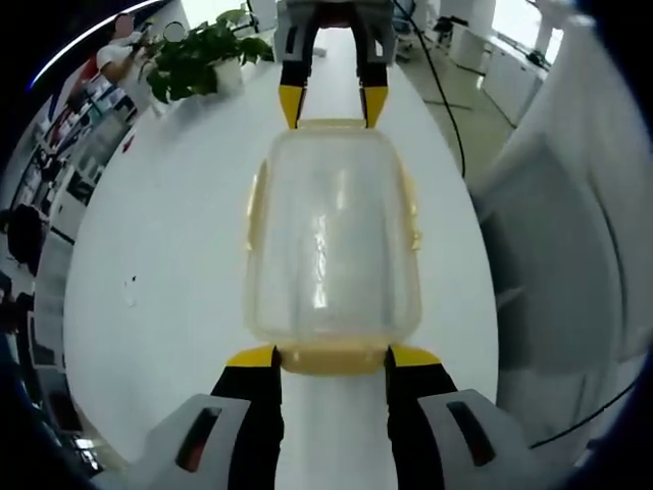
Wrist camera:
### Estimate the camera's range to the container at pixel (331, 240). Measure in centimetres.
21.3 cm.

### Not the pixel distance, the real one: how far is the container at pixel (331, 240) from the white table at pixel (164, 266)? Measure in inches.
11.3 in.

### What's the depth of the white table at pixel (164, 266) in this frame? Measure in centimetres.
28.0 cm.

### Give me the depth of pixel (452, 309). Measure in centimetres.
23.0 cm.

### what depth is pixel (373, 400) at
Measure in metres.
0.198 m.

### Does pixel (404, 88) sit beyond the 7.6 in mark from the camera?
Yes.

